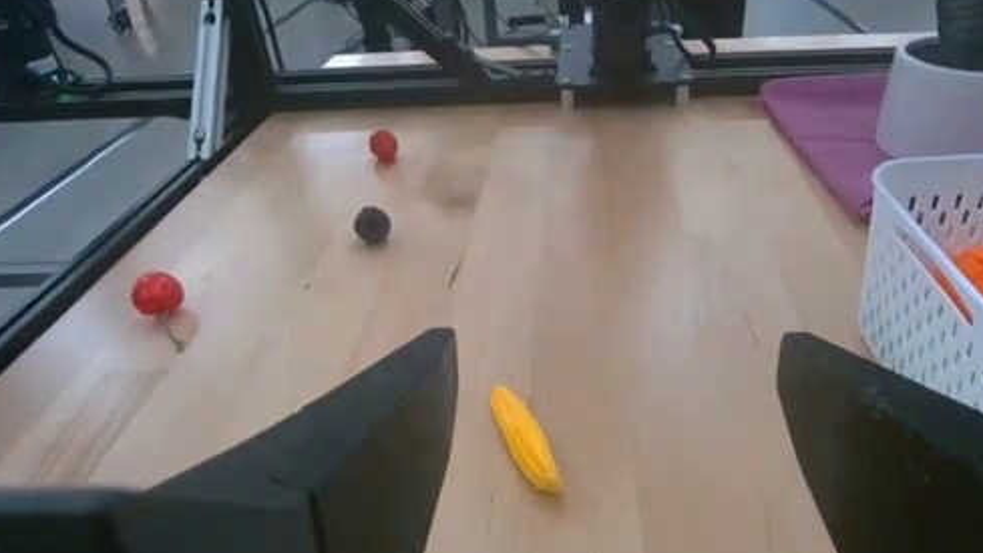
The axial distance from the jaws to the red cherry at x=159, y=290 is 9.7 inches.
The off-center distance of the red cherry at x=159, y=290 from the gripper centerline is 9.3 inches left.
